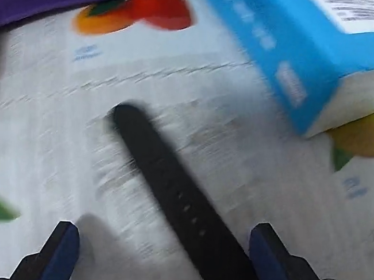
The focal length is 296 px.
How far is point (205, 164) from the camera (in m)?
0.137
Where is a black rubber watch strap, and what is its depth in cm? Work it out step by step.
Location: (168, 188)
Endpoints: (177, 237), (218, 213)
Apparent span = √((218 − 177)² + (237 − 213)²) = 48 px
Actual span ≈ 2.0 cm
Depth = focal length × actual span / apparent span = 296 × 2.0 / 48 = 12.3 cm
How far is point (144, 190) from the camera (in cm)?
13.0
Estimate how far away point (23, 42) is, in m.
0.178
